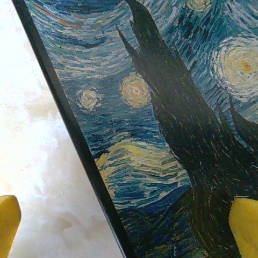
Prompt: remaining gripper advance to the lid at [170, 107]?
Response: 0.9 inches

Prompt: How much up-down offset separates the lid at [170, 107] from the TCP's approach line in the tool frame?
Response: up by 1.5 inches

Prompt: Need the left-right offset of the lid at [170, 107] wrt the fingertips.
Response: right by 0.8 inches

